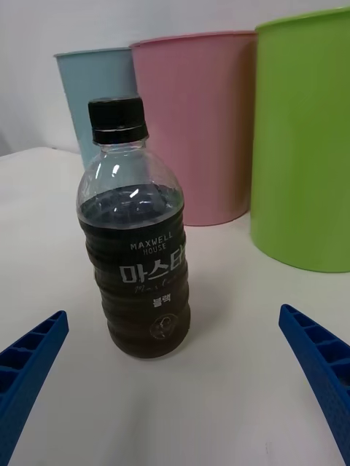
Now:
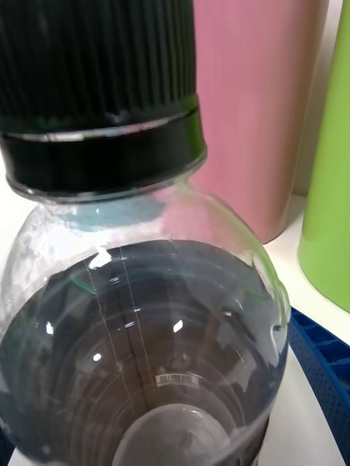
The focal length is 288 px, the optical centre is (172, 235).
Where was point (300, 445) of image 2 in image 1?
[224, 318]
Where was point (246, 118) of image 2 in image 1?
[208, 134]
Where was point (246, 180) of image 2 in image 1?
[211, 175]
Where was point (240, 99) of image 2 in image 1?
[204, 122]
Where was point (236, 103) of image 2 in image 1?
[201, 125]
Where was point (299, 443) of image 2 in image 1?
[224, 317]
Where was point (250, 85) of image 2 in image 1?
[209, 114]
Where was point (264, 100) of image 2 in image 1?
[219, 123]
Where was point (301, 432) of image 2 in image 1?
[226, 313]
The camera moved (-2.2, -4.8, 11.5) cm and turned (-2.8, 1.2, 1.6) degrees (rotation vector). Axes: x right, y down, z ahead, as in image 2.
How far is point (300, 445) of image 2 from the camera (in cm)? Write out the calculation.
In image 1: (224, 318)
Lens distortion: too large to triangulate
Estimated depth ≈ 14.5 cm
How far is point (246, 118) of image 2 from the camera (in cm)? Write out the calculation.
In image 1: (208, 134)
Lens distortion: small
With the camera's turn undone = (208, 134) rotated by (2.8, -1.2, -1.6) degrees = (199, 117)
Shift in x = 199 − 246 = -47 px
Pixels from centre = 199 − 172 = 27 px
Depth = (focal length × move right − pixels from centre × move ahead) / shift = (288 × (-2.2) − 27 × 11.5) / (-47) = (-633.6 − 310.5) / (-47) = -944.1 / (-47) = 20.1 cm
